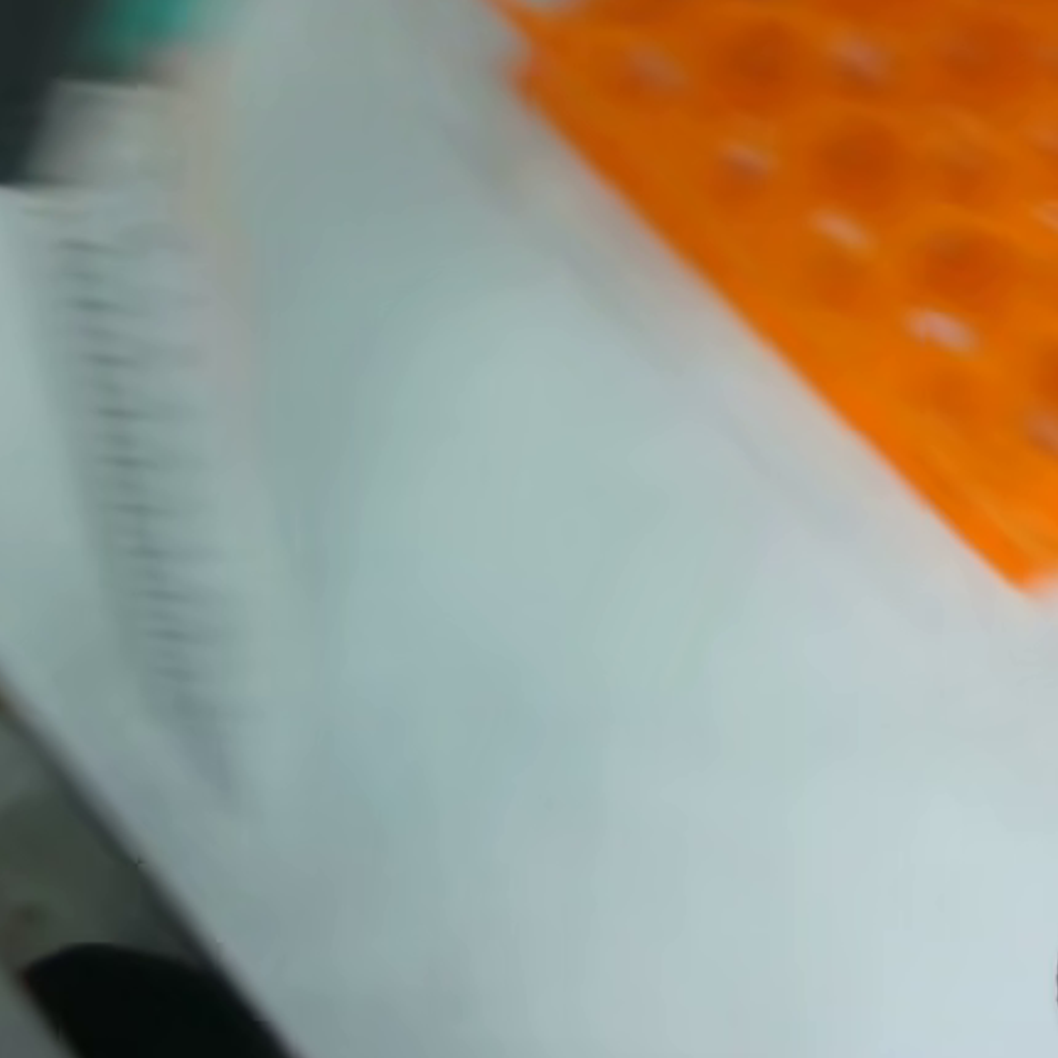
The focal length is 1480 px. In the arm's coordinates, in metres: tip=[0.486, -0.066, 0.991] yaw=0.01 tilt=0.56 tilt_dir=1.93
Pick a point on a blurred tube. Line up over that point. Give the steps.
Blurred tube: pixel (158, 488)
Going straight down, the gripper lands at: (685, 768)
Error right in the image ≈ -0.138 m
Error up in the image ≈ 0.074 m
Image right, in the arm's axes = (cos(yaw), sin(yaw)) = (cos(0.01), sin(0.01)) = (1.000, 0.010)
Image up, in the arm's axes = (-sin(yaw), cos(yaw)) = (-0.010, 1.000)
Move = error right × image right + error up × image up = -0.138 × (1.000, 0.010) + 0.074 × (-0.010, 1.000) = (-0.139, 0.073) m
New position = tip + move = (0.486, -0.066) + (-0.139, 0.073) = (0.347, 0.007) m
Length of the move = √((-0.139)² + 0.073²) = 0.157 m
Lined up before moving (within 0.02 m)? 0.157 ≥ 0.02, so no
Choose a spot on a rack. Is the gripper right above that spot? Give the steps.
Rack: pixel (896, 193)
Going straight down, the gripper lands at: (685, 768)
Error right in the image ≈ 0.053 m
Error up in the image ≈ 0.134 m
Image right, in the arm's axes = (cos(yaw), sin(yaw)) = (cos(0.01), sin(0.01)) = (1.000, 0.010)
Image up, in the arm's axes = (-sin(yaw), cos(yaw)) = (-0.010, 1.000)
Move = error right × image right + error up × image up = 0.053 × (1.000, 0.010) + 0.134 × (-0.010, 1.000) = (0.052, 0.135) m
New position = tip + move = (0.486, -0.066) + (0.052, 0.135) = (0.538, 0.069) m
Length of the move = √(0.052² + 0.135²) = 0.145 m
Lined up (within 0.02 m)? 0.145 ≥ 0.02, so no
